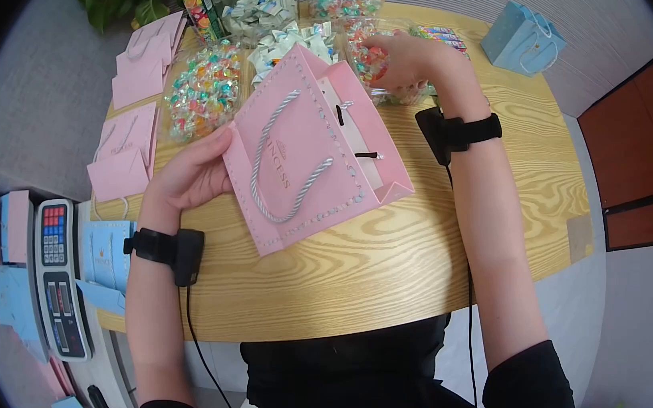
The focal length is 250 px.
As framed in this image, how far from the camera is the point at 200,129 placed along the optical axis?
29.7 centimetres

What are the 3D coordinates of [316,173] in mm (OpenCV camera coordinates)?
(-7, -20, 161)

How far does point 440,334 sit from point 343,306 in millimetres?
267

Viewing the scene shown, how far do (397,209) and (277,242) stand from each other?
159mm

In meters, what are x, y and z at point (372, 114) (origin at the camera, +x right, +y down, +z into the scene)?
(0.040, -0.081, 0.208)

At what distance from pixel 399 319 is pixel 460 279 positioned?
0.100 metres

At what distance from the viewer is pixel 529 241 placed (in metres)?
0.291

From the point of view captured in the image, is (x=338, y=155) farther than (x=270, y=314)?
No

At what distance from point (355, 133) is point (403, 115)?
146 millimetres

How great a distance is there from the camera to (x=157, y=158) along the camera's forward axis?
312 millimetres

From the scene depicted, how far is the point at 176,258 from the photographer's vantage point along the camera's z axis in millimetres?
249

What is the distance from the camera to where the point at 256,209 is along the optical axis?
23.4cm

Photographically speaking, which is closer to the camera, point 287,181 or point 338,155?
point 338,155

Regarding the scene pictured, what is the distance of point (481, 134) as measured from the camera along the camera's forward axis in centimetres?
20.1

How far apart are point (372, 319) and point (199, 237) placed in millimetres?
231

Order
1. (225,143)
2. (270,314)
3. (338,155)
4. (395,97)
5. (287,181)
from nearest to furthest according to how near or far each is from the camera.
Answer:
1. (338,155)
2. (287,181)
3. (225,143)
4. (270,314)
5. (395,97)

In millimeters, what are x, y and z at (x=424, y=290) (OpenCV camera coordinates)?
(124, 108, 281)

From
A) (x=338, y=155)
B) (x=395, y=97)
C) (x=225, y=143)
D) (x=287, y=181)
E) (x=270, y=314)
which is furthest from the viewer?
(x=395, y=97)

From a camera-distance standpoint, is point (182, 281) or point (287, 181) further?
point (182, 281)

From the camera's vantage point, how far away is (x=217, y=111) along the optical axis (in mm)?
280

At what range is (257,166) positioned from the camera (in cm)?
21.4

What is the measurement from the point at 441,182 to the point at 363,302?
18.9 cm

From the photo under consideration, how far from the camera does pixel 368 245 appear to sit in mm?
292
